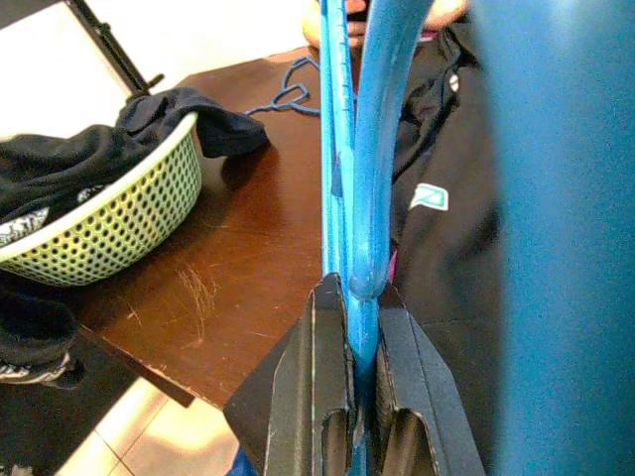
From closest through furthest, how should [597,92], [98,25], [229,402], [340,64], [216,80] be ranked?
[597,92] → [340,64] → [229,402] → [216,80] → [98,25]

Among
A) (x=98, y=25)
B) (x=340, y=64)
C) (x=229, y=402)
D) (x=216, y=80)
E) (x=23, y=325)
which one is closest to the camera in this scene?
(x=340, y=64)

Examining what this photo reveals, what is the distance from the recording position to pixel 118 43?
3.980 feet

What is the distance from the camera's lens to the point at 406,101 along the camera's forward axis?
388 mm

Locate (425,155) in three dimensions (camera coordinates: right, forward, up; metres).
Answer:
(0.090, 0.340, 0.065)

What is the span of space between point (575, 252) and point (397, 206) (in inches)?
8.90

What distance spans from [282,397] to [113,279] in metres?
0.393

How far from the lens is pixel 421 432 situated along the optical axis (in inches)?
2.51

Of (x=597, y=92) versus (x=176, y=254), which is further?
(x=176, y=254)

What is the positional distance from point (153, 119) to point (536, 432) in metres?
0.492

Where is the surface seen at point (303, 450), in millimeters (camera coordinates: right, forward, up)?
(-2, 61, -33)

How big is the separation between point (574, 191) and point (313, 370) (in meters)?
0.056

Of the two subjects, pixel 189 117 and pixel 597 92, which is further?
pixel 189 117

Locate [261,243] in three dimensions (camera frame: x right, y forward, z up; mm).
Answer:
(-52, 368, -10)

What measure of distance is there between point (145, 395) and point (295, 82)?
108.3 cm

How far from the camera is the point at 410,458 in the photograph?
0.218ft

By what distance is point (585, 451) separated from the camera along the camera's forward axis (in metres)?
0.073

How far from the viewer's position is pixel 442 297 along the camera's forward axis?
0.214 m

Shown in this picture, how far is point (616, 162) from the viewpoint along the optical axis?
68 mm

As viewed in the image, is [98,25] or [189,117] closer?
[189,117]

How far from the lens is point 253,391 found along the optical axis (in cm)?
23.2

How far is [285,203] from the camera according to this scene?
398mm

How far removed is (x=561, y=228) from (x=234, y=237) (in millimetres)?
349
